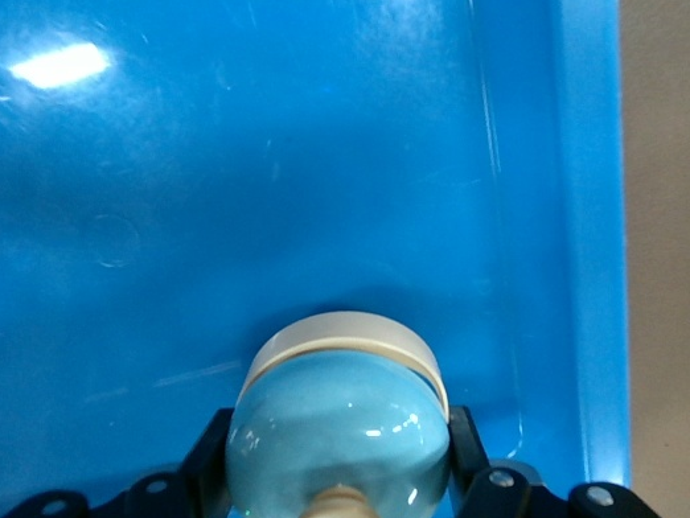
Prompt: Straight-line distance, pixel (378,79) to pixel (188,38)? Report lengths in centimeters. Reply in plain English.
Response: I get 5.1 cm.

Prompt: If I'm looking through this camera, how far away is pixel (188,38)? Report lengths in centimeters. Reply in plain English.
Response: 13.5 cm from the camera.

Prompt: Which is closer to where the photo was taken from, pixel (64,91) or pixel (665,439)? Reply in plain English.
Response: I'd say pixel (64,91).

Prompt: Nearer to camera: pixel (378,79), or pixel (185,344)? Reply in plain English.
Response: Pixel (378,79) is in front.

